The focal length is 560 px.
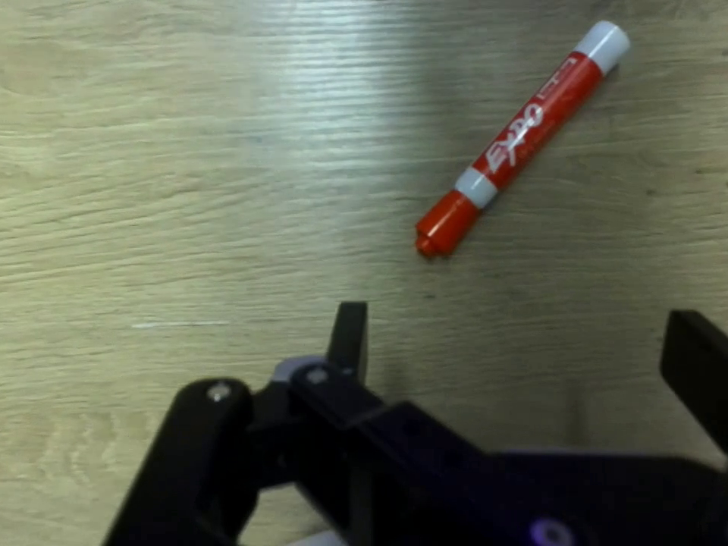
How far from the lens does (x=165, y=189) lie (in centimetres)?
25.1

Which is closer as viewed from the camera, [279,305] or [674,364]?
[674,364]

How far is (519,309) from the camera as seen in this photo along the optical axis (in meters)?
0.24

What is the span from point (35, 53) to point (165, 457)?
9.06 inches

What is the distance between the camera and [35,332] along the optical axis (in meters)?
0.26

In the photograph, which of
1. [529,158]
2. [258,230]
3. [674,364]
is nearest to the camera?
[674,364]

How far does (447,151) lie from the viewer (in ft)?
0.80

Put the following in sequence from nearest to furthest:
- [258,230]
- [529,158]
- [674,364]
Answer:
[674,364] → [529,158] → [258,230]

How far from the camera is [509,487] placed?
0.08 metres

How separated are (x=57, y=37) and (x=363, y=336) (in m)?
0.21

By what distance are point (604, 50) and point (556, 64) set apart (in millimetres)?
23

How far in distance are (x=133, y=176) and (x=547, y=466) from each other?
0.22 meters

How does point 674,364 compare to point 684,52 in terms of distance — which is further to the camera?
point 684,52

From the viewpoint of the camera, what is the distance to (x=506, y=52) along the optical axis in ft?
0.79

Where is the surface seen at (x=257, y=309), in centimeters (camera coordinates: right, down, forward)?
(-4.7, 1.6, 25.0)

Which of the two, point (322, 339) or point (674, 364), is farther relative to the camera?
point (322, 339)

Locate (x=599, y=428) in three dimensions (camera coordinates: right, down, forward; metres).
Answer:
(0.105, 0.069, 0.241)

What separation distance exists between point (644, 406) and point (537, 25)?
0.17 meters

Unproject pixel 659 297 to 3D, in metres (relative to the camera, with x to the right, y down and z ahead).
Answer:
(0.130, 0.011, 0.238)

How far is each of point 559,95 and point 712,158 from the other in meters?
0.08

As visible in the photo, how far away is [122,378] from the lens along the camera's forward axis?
0.836 feet

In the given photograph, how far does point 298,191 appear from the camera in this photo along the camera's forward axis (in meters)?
0.25

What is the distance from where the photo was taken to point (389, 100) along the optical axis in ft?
0.80
